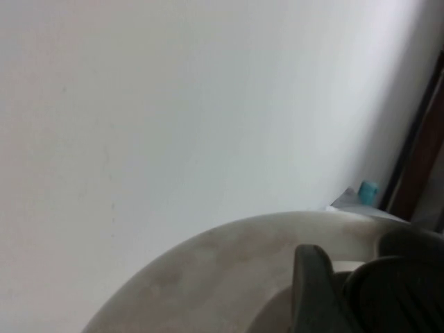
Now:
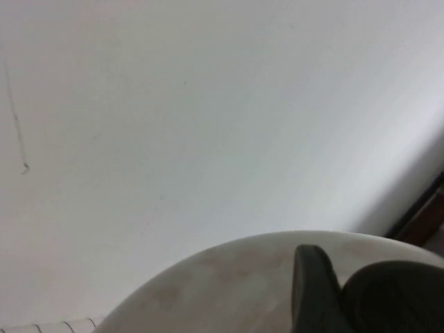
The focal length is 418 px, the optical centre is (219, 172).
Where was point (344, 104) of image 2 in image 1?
[272, 43]
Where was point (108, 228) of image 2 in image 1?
[72, 261]
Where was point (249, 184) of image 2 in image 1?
[207, 161]
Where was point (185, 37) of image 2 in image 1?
[39, 54]
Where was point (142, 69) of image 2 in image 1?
[9, 104]
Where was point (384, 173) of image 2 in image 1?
[360, 89]
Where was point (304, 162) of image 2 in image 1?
[259, 116]
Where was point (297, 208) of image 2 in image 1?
[277, 160]
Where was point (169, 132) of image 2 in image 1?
[82, 150]
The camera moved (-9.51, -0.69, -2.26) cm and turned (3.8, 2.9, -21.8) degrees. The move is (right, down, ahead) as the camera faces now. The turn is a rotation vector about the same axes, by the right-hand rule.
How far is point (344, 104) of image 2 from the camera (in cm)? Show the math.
Match in image 1: (272, 43)
Lens distortion: small
With the camera's turn undone = (272, 43) rotated by (-3.8, -2.9, 21.8) degrees = (288, 97)
Parallax in x = 288 - 344 = -56 px
Pixels from centre = 288 - 219 = 69 px
Depth = (focal length * move right - pixels from centre * move ahead) / parallax = (418 * (-9.51) - 69 * (-2.26)) / (-56) = (-3975.18 - (-155.94)) / (-56) = -3819.24 / (-56) = 68.2 cm
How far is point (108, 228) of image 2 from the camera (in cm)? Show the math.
Match in image 1: (72, 261)
Lens distortion: small
With the camera's turn undone = (72, 261) rotated by (-3.8, -2.9, 21.8) degrees = (18, 224)
Parallax in x = 18 - 108 = -90 px
Pixels from centre = 18 - 219 = -201 px
Depth = (focal length * move right - pixels from centre * move ahead) / parallax = (418 * (-9.51) - (-201) * (-2.26)) / (-90) = (-3975.18 - 454.26) / (-90) = -4429.44 / (-90) = 49.2 cm
